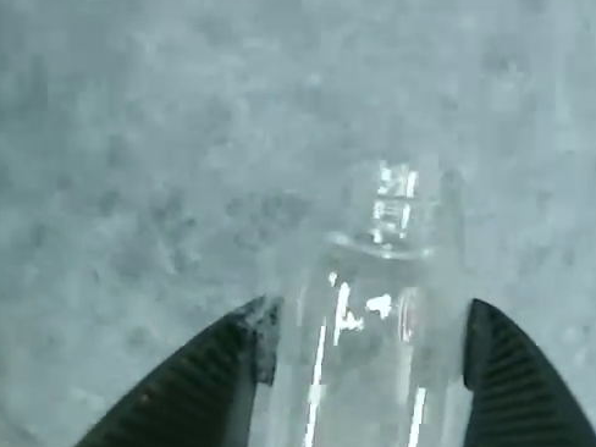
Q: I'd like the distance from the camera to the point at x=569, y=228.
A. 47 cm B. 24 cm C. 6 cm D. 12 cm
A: D
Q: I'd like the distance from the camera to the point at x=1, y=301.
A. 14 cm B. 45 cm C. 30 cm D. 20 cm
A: A
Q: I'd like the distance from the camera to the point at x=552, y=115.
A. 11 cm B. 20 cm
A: A
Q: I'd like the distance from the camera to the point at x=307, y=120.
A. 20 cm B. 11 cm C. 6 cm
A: B
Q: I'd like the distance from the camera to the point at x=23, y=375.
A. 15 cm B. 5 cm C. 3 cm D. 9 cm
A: A
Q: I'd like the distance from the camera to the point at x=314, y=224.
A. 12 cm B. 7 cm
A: A
